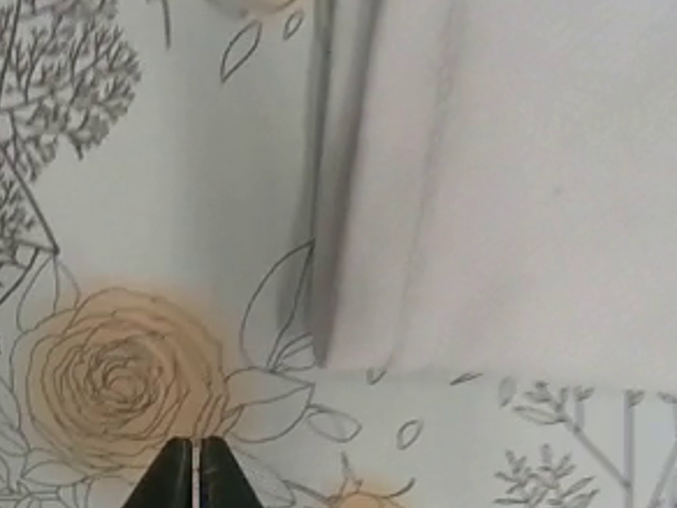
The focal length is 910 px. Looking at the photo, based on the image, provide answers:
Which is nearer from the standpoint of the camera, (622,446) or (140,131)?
(140,131)

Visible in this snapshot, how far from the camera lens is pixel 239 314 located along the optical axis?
16.4cm

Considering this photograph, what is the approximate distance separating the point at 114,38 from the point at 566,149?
7.7 centimetres

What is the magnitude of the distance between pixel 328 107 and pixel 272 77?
0.034 feet

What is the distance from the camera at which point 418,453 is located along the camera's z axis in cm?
17.5

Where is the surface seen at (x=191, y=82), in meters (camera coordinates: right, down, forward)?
(-0.025, -0.028, 0.152)

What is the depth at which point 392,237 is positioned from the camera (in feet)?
0.535

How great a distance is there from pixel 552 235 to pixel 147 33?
0.077m

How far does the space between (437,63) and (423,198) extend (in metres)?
0.022

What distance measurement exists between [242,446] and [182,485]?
56 mm

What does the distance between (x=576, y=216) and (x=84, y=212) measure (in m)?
0.085

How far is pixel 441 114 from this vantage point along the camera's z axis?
15.8 centimetres

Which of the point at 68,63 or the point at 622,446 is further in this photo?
the point at 622,446

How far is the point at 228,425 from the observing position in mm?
170

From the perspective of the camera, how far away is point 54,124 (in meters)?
0.152

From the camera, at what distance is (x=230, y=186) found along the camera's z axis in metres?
0.158

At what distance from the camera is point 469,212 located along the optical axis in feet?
0.535

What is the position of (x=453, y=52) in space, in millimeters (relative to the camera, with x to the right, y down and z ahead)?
(18, -32, 155)

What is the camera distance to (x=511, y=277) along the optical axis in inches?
6.57

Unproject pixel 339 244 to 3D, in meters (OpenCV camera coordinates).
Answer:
(0.000, -0.001, 0.162)
